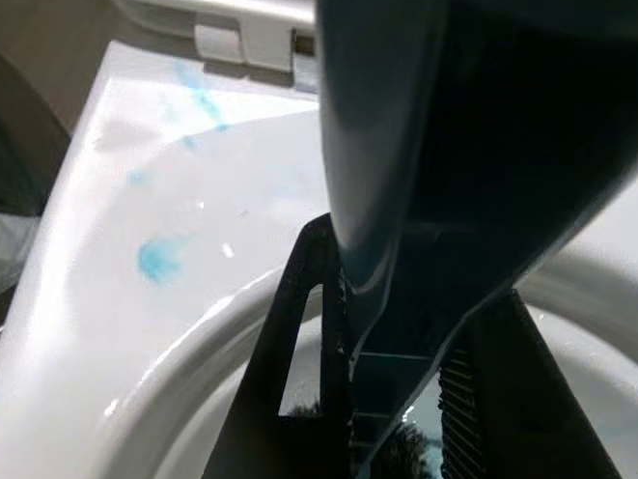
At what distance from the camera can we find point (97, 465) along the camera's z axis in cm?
21.0

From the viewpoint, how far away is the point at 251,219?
0.24 metres

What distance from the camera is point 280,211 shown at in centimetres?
24.1

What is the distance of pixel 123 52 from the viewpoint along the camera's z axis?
268 mm

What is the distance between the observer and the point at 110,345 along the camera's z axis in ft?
0.73

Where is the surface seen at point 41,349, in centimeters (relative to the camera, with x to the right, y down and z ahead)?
(-10.0, 4.0, 22.3)

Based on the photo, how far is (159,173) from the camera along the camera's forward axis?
24.8 cm

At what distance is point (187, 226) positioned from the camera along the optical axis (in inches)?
9.43

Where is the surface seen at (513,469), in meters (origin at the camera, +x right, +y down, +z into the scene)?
(0.024, 0.028, 0.074)

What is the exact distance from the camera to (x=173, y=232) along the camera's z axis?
0.784 feet

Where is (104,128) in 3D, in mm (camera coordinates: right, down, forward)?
(-88, -45, 257)

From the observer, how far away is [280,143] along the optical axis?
25.1 cm
